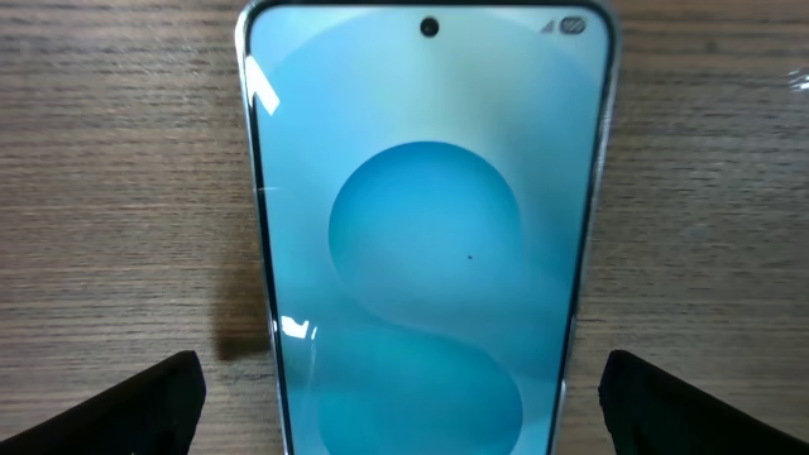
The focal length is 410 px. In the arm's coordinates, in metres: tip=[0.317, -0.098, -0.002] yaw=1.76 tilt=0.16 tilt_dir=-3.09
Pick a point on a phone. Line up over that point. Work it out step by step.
Phone: pixel (427, 106)
Spot straight below the gripper: (400, 354)
Offset right in the image ≈ 0.005 m
Offset up in the image ≈ 0.060 m
Image right, in the arm's axes = (cos(yaw), sin(yaw)) = (cos(1.76), sin(1.76)) = (-0.188, 0.982)
Image up, in the arm's axes = (-sin(yaw), cos(yaw)) = (-0.982, -0.188)
Move = offset right * image right + offset up * image up = 0.005 * (-0.188, 0.982) + 0.060 * (-0.982, -0.188) = (-0.060, -0.006) m
Goal = tip + move = (0.317, -0.098) + (-0.060, -0.006) = (0.257, -0.104) m
Length of the move = sqrt((-0.060)^2 + (-0.006)^2) = 0.060 m
Lined up to begin with (within 0.02 m)? 0.060 >= 0.02, so no
